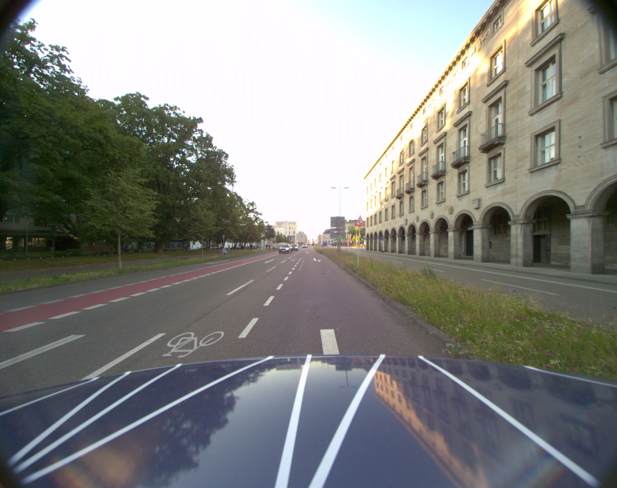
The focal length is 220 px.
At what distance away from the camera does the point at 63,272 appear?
13.5 metres

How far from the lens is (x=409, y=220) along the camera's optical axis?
32.7 metres

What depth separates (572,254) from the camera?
1218cm

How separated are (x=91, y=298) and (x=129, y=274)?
664 centimetres

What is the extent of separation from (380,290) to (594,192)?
1382 centimetres

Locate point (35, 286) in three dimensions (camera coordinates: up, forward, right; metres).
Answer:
(-1.72, 9.23, -11.70)

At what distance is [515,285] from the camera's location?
931 centimetres

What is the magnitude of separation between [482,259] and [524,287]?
11.5 meters

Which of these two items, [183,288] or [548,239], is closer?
[183,288]

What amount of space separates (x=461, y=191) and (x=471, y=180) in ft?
5.41

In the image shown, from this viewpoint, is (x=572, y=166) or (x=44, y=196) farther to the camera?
(x=572, y=166)

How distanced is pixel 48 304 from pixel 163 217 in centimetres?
2426

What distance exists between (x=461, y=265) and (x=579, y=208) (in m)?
7.89

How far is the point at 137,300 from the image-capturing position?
689 cm

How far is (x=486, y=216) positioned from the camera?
1838cm

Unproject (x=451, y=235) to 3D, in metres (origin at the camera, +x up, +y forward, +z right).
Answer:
(1.14, 22.86, 14.96)

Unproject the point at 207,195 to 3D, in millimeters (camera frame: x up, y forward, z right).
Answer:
(6429, 27312, -12919)

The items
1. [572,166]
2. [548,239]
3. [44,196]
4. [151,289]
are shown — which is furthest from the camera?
[548,239]

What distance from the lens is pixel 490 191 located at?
700 inches

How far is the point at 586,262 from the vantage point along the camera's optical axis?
37.9 ft

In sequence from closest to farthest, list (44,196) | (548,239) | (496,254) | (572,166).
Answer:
(44,196) → (572,166) → (548,239) → (496,254)

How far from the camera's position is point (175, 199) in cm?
2370

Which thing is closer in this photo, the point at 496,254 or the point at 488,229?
the point at 488,229
